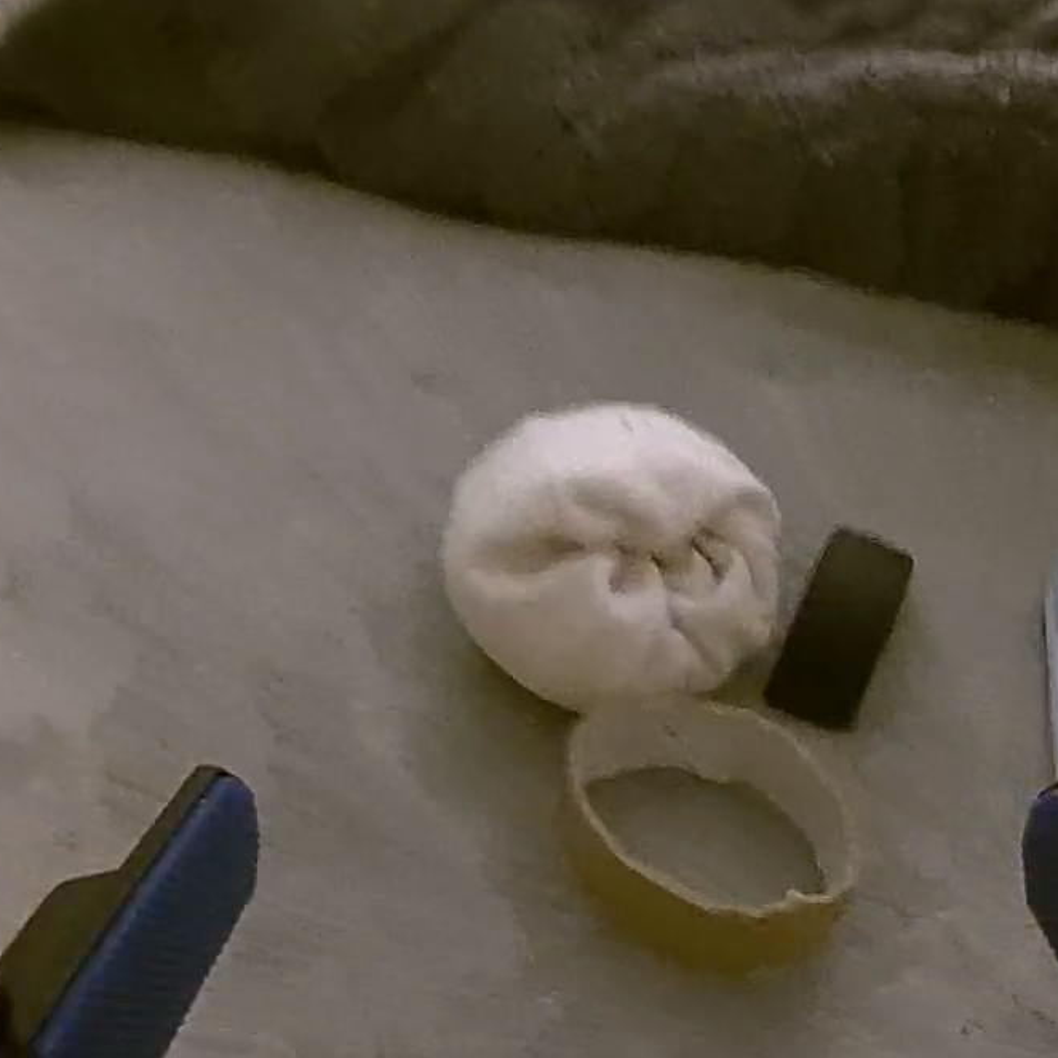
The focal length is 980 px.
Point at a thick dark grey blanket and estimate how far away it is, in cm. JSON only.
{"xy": [962, 120], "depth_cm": 29.5}
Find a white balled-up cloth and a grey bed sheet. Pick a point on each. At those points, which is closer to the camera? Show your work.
White balled-up cloth: pixel (611, 568), depth ≈ 18.2 cm
Grey bed sheet: pixel (163, 488), depth ≈ 23.0 cm
Compare the depths: 18.2 < 23.0
Closer to the camera: white balled-up cloth
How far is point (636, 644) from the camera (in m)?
0.18
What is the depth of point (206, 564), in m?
0.21
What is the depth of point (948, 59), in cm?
30.9
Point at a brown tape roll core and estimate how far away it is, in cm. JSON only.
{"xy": [715, 855], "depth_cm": 17.7}
